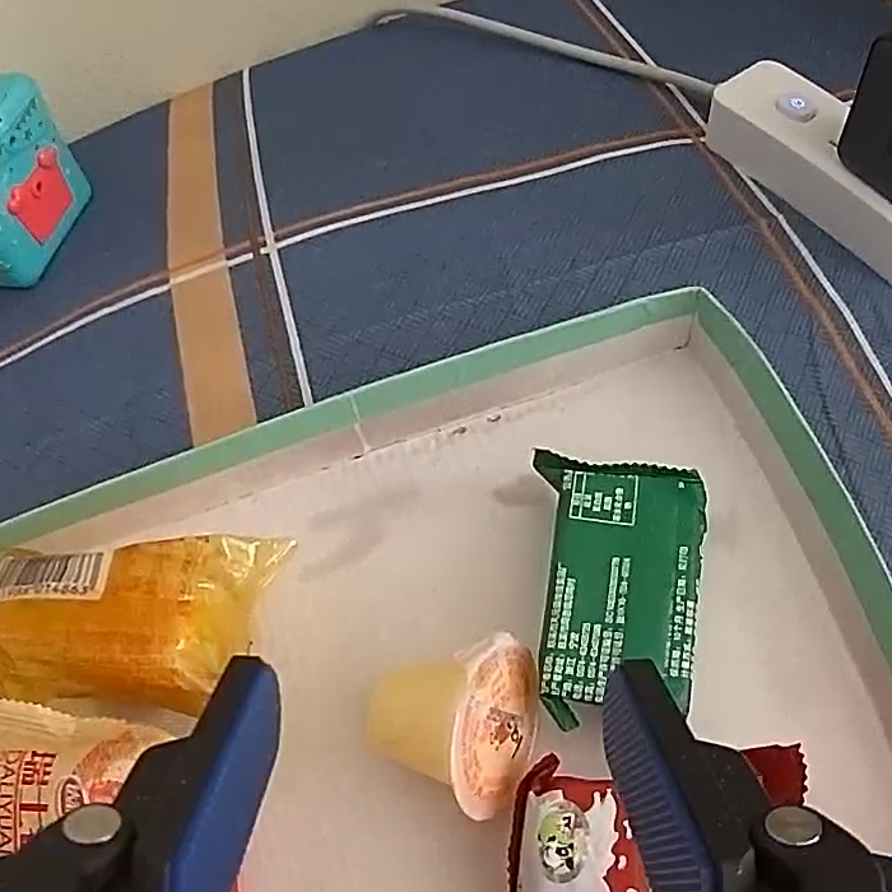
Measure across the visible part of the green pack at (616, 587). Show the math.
Actual size ≈ 4.1 cm
Edges: (548, 590), (699, 585)
Size in pixels = √((699 - 548)² + (590 - 585)²) = 151 px
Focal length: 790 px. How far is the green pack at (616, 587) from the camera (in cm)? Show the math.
Distance = focal length · actual size / size in pixels = 790 · 4.1 / 151 = 21.5 cm
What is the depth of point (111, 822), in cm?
7.5
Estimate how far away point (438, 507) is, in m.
0.250
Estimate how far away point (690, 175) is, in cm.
30.2
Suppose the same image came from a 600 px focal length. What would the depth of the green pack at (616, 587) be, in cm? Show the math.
Distance = focal length · actual size / size in pixels = 600 · 4.1 / 151 = 16.3 cm
